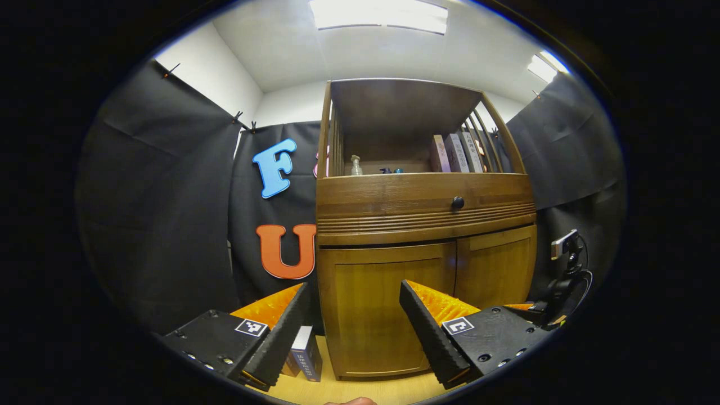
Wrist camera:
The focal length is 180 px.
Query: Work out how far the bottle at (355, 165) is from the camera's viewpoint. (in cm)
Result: Approximately 65.9 cm.
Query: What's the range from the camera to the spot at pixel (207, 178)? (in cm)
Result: Approximately 56.1 cm.
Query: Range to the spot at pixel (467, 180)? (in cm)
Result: Approximately 31.7 cm.
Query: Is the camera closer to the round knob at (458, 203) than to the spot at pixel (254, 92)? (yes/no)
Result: Yes.
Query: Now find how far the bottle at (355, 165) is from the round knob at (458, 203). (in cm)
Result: Approximately 44.0 cm.
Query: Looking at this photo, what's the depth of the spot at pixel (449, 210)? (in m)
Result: Approximately 0.308 m.
